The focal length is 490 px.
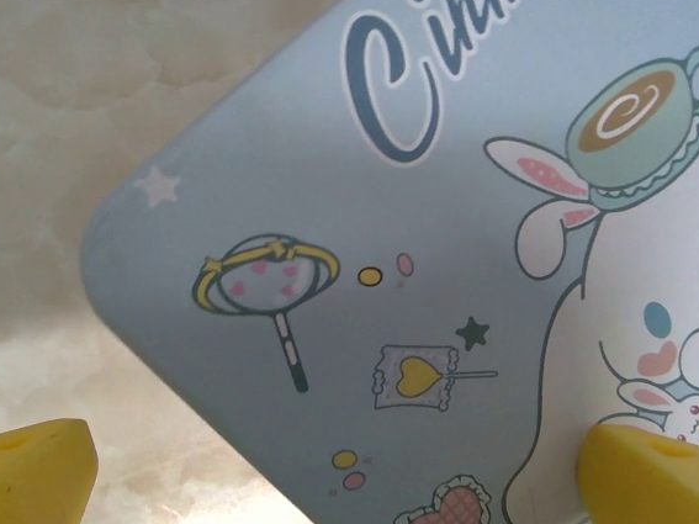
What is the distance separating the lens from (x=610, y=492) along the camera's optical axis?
0.085 metres

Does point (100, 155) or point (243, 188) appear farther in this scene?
point (100, 155)

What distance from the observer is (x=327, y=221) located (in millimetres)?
87

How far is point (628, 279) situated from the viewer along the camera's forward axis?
0.093 meters

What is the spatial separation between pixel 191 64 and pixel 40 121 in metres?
0.044

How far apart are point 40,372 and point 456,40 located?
0.447 feet

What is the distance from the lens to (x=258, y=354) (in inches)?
3.34

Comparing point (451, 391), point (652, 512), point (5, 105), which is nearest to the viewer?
point (652, 512)

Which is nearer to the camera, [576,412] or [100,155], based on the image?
[576,412]

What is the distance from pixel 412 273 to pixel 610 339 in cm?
4.6

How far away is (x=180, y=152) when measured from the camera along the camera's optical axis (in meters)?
0.080

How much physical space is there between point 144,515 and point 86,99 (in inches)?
4.85

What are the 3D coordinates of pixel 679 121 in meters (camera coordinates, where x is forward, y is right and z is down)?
(0.090, 0.061, -0.026)

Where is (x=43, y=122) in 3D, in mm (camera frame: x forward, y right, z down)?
(130, -84, -38)

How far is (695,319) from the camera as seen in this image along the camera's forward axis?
0.339 ft

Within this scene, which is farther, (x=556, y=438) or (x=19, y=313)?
(x=19, y=313)

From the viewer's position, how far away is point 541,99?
0.094m

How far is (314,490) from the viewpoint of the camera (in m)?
0.088

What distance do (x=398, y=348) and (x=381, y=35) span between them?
0.186 ft

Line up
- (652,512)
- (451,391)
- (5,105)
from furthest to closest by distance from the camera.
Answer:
(5,105), (451,391), (652,512)

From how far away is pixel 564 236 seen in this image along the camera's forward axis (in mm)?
89

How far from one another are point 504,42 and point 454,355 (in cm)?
6.0

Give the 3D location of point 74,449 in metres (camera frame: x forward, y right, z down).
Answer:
(0.086, -0.050, 0.034)
